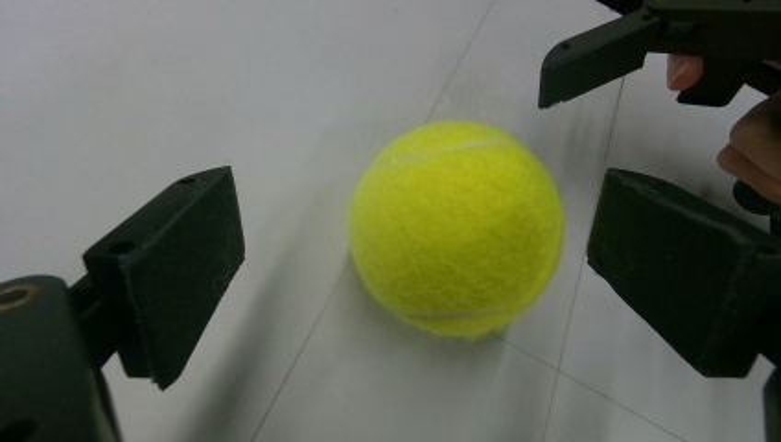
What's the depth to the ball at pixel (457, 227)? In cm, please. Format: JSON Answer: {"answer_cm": 9.9}
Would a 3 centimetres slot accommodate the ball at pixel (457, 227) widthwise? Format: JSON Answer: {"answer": false}
